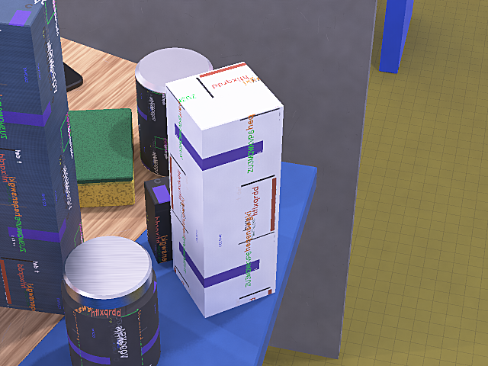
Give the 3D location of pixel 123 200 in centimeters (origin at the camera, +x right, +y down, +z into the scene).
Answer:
(-11.4, 1.7, 102.3)

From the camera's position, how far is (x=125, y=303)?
2.634 feet

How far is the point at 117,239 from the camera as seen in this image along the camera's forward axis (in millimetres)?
839

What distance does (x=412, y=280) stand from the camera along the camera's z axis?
6.168 ft

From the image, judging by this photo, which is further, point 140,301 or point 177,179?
point 177,179

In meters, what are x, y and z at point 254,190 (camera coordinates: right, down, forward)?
(0.008, 0.006, 0.854)

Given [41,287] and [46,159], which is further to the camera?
[41,287]

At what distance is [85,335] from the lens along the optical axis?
82.1 cm

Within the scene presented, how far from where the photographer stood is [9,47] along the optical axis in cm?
74.6

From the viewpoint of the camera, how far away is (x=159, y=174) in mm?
1056

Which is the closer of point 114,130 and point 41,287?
point 41,287

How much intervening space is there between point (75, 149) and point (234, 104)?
273 mm

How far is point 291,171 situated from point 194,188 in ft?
0.80

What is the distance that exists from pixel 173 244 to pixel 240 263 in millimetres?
74

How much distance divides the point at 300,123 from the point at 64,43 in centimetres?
36.4

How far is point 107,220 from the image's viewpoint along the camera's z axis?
1.01 metres

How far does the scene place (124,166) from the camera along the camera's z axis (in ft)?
3.33

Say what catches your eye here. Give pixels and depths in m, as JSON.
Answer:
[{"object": "box", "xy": [224, 185], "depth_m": 0.835}, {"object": "sponge", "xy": [104, 156], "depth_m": 1.027}]
